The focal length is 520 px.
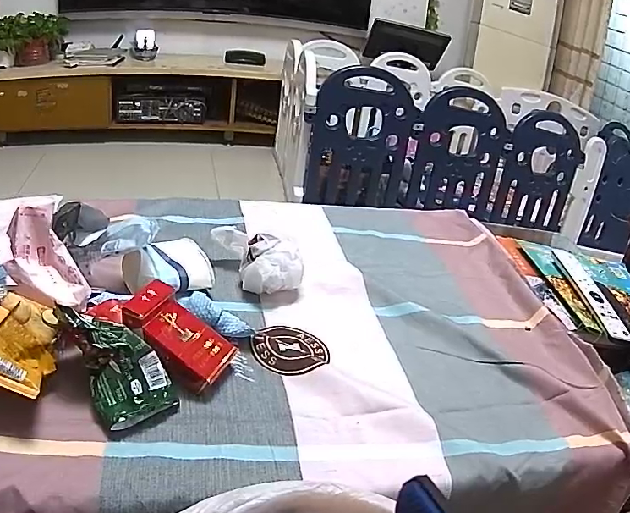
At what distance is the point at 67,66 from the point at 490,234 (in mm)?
2131

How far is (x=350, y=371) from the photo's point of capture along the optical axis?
1.645 ft

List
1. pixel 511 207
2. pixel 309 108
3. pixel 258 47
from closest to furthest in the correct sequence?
1. pixel 309 108
2. pixel 511 207
3. pixel 258 47

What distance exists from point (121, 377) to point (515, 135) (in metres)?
1.803

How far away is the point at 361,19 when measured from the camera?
2.741 m

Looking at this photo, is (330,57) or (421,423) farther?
(330,57)

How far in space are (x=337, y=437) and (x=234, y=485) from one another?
104 mm

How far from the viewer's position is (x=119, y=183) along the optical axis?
79.00 inches

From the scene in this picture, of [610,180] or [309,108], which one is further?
[610,180]

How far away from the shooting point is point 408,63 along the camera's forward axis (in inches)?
102.23

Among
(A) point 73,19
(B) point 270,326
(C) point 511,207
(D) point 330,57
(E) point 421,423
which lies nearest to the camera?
(E) point 421,423

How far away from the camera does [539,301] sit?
666 millimetres

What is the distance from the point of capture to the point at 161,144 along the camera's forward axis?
2.444 meters

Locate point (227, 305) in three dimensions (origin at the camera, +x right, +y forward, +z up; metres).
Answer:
(-0.095, 0.560, -0.053)

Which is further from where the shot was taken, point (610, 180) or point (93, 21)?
point (93, 21)

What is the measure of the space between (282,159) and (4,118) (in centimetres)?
135.5

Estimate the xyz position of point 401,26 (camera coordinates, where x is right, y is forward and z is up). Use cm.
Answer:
(53.5, 268.9, 127.2)

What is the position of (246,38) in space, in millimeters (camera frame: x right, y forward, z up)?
(-316, 2692, 1208)

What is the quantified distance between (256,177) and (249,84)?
56.6cm

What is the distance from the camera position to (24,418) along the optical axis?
1.194 feet

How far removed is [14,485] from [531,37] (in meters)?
2.988

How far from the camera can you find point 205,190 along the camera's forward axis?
80.90 inches

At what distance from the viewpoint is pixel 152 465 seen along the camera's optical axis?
0.357m
